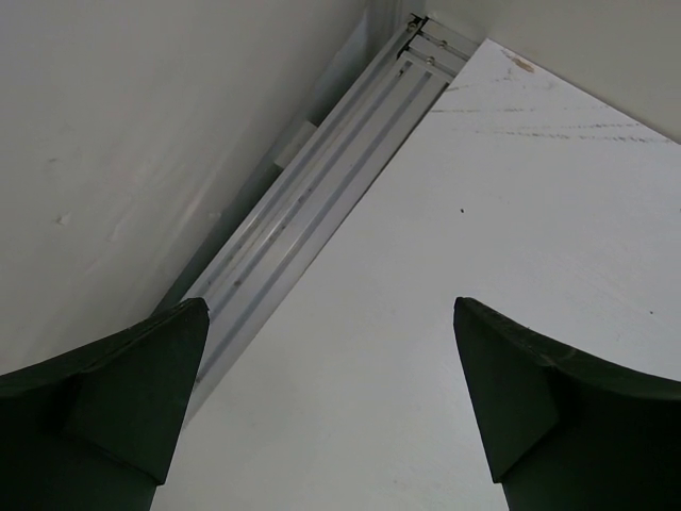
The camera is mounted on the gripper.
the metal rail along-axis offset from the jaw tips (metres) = 0.294
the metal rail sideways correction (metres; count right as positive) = -0.021
